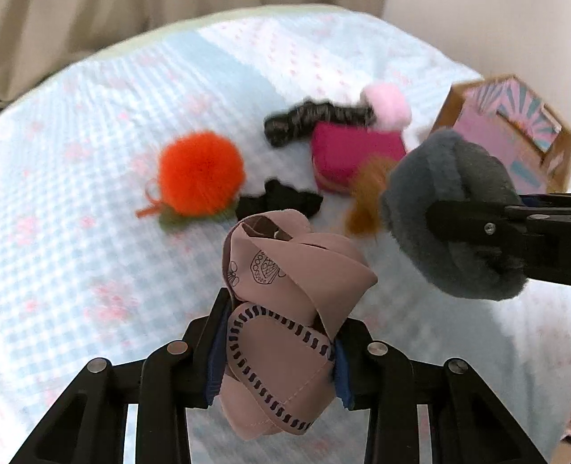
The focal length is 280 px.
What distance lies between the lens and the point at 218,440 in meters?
0.122

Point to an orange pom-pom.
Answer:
(200, 173)

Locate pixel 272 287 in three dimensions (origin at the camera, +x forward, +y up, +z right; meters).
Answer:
(0.099, -0.020, -0.005)

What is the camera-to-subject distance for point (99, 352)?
12.9 cm

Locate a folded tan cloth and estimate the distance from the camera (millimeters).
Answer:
(282,311), 95 millimeters

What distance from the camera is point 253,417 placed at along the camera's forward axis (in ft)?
0.311

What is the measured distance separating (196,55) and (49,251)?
314 mm

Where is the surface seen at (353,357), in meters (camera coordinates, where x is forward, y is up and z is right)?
(0.076, -0.038, 0.021)

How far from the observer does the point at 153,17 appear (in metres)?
0.462

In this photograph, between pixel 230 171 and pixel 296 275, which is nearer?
pixel 296 275

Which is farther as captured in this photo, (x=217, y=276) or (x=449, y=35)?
(x=449, y=35)

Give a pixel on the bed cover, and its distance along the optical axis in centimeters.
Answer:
(54, 244), 15.2 centimeters

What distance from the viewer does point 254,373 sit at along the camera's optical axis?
0.089 meters

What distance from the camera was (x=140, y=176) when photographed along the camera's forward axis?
20.1 cm

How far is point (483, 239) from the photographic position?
9.9 centimetres

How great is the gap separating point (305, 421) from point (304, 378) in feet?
0.062

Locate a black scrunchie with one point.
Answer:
[278,200]

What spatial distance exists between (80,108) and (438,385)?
383 millimetres

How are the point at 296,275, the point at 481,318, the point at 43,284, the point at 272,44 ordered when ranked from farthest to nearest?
the point at 272,44
the point at 481,318
the point at 43,284
the point at 296,275

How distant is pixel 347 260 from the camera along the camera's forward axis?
0.099 metres

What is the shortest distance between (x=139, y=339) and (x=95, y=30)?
63.4 centimetres
